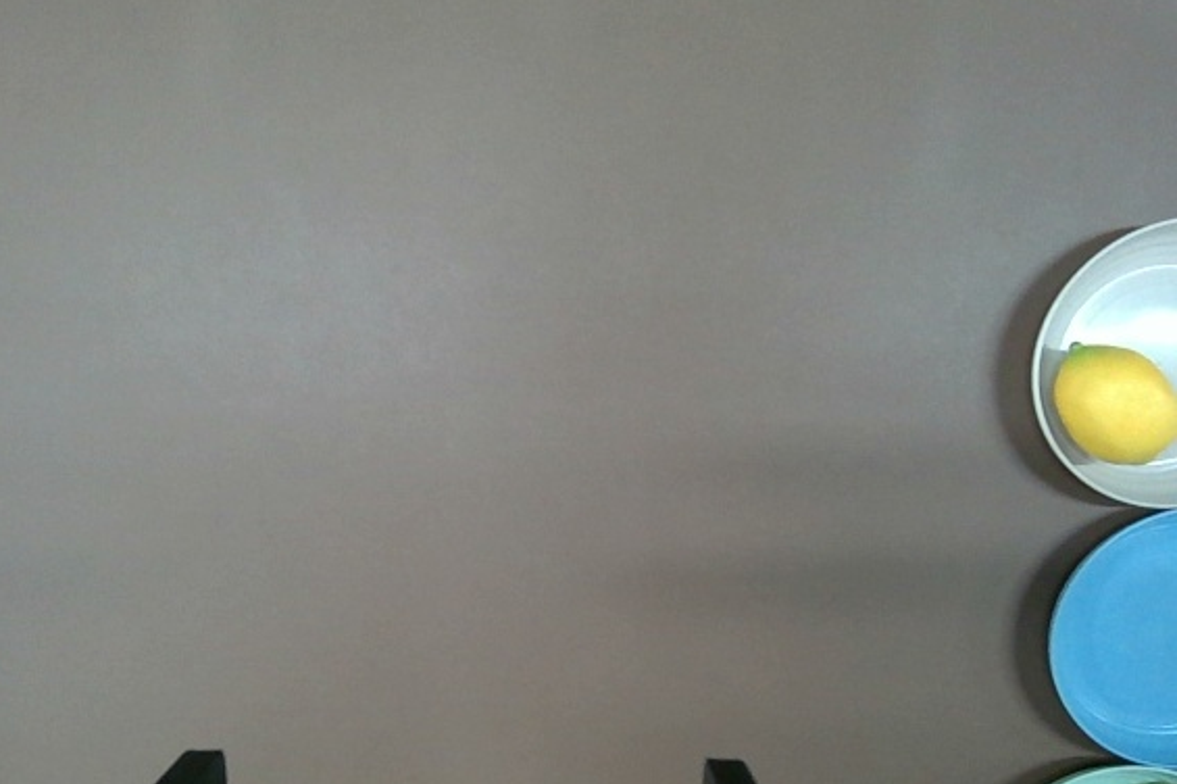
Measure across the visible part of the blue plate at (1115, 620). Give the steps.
True size ≈ 16.5 cm
Opposite edges: (1113, 534), (1113, 751)
Size in pixels = 751 - 534 = 217 px
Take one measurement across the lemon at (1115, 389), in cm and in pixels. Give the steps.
True size ≈ 7.7 cm
Opposite edges: (1115, 347), (1115, 461)
Size in pixels = 461 - 347 = 114 px
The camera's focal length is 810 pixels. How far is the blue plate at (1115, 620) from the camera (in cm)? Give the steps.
Distance = focal length * true size / size in pixels = 810 * 16.5 / 217 = 61.6 cm
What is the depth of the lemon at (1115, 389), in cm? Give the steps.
Distance = focal length * true size / size in pixels = 810 * 7.7 / 114 = 54.7 cm
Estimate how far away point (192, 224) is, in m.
0.601
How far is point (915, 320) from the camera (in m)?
0.581
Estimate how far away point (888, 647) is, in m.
0.618
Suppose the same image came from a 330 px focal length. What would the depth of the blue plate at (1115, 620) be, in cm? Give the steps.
Distance = focal length * true size / size in pixels = 330 * 16.5 / 217 = 25.1 cm
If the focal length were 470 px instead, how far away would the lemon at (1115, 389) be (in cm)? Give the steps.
Distance = focal length * true size / size in pixels = 470 * 7.7 / 114 = 31.7 cm
